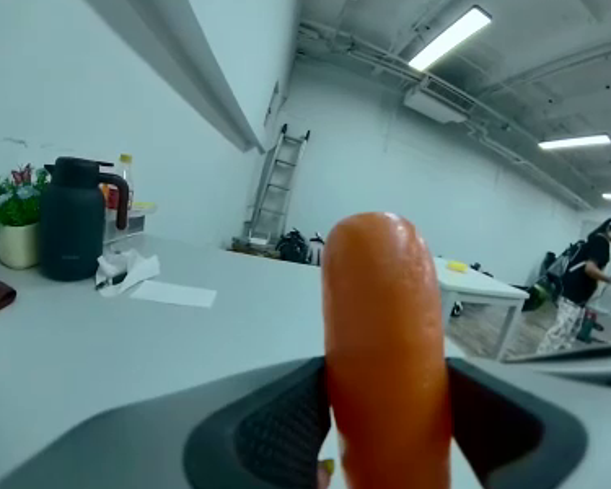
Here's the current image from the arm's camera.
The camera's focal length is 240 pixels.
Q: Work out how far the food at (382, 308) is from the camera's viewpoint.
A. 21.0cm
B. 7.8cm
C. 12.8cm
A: B
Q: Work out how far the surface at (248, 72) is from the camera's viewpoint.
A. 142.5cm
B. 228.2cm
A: A
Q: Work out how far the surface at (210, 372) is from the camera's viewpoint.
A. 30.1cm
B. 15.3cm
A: A
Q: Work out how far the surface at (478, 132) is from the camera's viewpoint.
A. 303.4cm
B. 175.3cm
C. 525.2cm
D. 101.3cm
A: A
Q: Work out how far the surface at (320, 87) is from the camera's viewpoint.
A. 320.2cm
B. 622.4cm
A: A
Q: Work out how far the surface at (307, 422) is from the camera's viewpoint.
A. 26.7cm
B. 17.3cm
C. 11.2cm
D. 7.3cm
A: D
